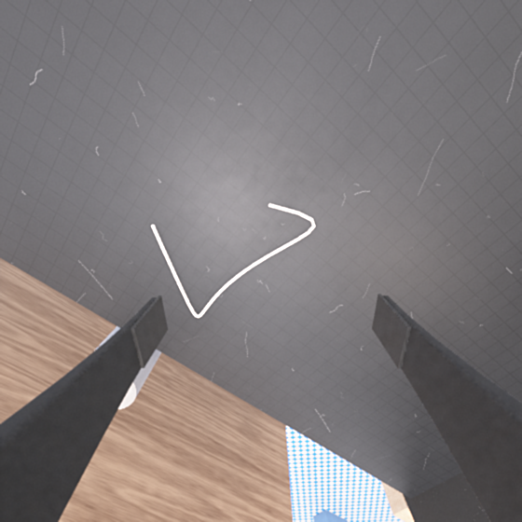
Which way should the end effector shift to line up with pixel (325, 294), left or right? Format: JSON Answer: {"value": "right"}
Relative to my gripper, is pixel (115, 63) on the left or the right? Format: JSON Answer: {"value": "left"}
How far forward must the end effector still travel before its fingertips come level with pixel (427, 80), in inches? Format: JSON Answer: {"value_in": 6.8}
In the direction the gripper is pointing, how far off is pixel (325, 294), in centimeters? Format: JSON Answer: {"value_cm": 17.4}
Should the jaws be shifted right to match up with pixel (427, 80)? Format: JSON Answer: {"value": true}
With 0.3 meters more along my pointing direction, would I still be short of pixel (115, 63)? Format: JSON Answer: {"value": false}
